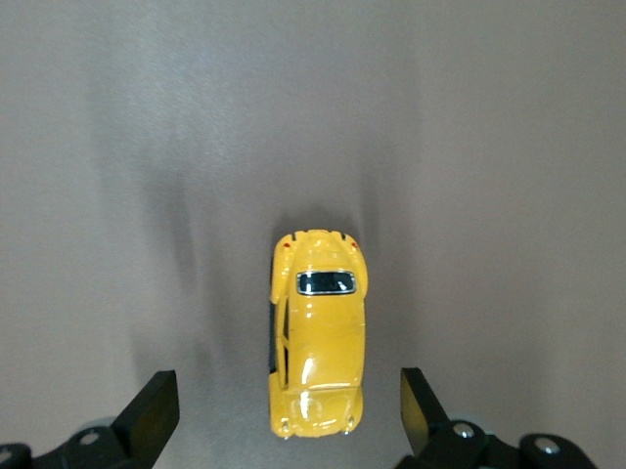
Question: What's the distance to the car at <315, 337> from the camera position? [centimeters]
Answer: 17.5

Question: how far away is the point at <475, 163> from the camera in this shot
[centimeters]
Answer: 21.0

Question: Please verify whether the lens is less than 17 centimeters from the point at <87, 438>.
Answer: Yes

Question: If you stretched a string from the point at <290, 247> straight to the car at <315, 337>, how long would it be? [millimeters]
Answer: 44

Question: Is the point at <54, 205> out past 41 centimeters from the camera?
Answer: No

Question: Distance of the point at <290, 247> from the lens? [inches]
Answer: 7.2

